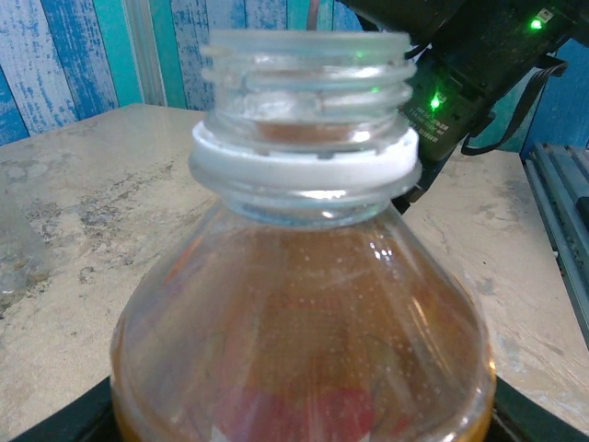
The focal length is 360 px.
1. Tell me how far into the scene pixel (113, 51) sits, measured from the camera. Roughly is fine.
27in.
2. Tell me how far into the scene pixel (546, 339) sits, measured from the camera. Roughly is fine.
9in.
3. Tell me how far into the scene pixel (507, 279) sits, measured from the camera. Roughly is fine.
11in.
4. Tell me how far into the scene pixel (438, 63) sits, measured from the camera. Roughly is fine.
8in.
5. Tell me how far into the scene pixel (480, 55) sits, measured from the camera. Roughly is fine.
8in.
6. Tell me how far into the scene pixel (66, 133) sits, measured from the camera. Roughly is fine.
23in.
